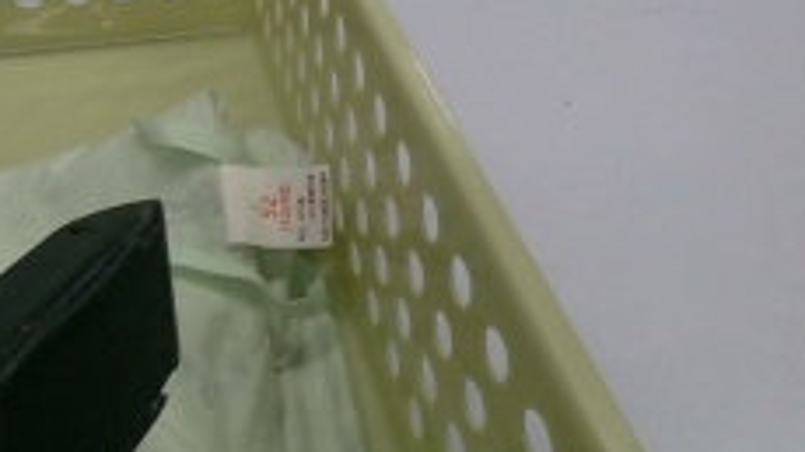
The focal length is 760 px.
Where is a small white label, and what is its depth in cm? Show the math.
Position in the image: (274, 201)
Edge pixels: (225, 206), (334, 206)
Size in the image = 334 - 225 = 109 px
Physical size: about 2.6 cm
Distance = focal length * physical size / size in the image = 760 * 2.6 / 109 = 18.1 cm
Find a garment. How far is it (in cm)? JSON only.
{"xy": [222, 411], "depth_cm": 16.0}
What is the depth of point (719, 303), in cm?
22.5
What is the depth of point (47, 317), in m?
0.067
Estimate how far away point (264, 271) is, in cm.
18.7
